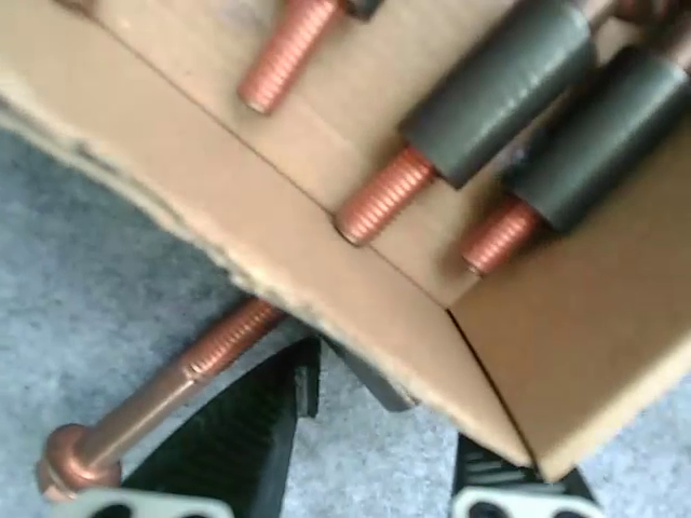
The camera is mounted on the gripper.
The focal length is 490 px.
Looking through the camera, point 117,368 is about 0.119 m away.
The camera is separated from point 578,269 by 0.092 m.
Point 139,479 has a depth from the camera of 0.076 m.
